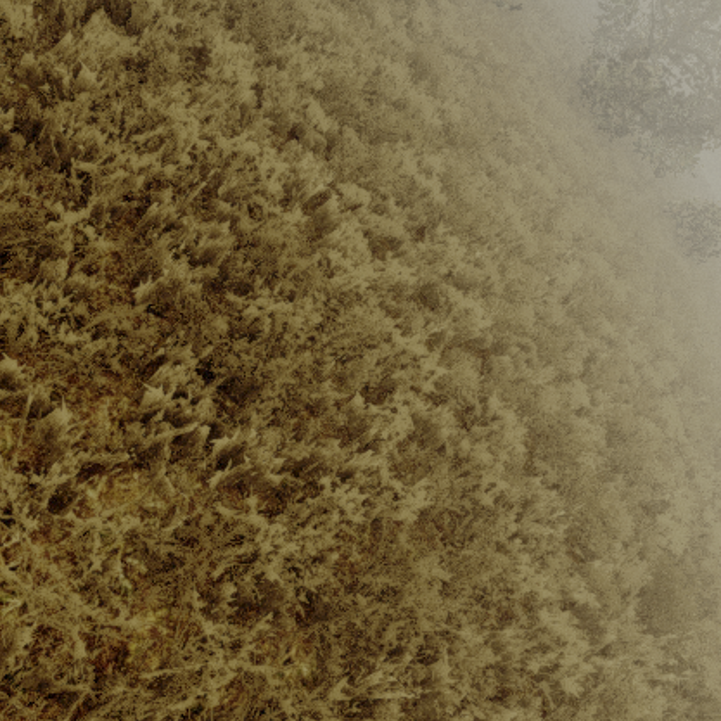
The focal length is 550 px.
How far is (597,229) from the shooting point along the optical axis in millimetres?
11132

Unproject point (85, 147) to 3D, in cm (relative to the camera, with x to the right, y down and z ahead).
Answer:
(-190, -152, 405)

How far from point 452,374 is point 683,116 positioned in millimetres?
17420

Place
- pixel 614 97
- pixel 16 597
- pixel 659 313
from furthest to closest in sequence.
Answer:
pixel 614 97 > pixel 659 313 > pixel 16 597

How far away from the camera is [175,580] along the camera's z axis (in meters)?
3.52

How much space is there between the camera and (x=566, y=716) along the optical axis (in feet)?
15.1

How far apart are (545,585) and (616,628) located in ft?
3.94

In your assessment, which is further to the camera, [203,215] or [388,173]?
[388,173]

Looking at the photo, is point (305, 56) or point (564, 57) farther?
point (564, 57)

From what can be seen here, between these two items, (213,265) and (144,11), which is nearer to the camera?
(213,265)

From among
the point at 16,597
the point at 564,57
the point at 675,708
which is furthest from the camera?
the point at 564,57

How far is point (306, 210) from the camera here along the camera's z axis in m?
5.81

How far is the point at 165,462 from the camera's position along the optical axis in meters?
3.48

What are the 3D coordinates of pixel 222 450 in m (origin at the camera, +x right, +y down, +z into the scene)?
(-0.87, 0.56, 3.81)

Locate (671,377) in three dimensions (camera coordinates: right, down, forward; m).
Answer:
(5.98, 0.32, 9.98)

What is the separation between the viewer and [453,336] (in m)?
6.35

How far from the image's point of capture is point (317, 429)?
4.55 m

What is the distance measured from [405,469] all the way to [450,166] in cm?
513

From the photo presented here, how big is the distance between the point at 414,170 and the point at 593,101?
14.4 metres

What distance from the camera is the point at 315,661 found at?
12.6 ft

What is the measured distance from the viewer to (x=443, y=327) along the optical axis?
18.7 ft

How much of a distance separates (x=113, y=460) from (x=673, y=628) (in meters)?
6.35

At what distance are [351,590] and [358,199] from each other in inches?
151
